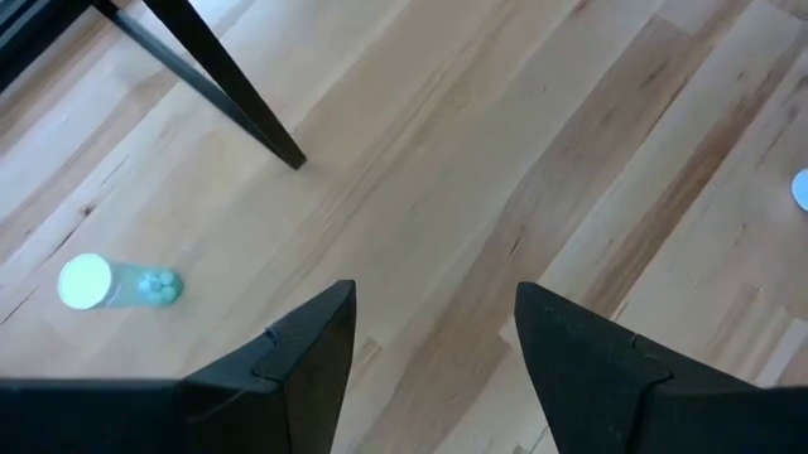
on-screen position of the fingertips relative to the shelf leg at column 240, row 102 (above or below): below
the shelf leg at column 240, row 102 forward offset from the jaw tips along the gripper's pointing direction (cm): 9.8
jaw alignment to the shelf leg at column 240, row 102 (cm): 8.7 left / 4.7 up
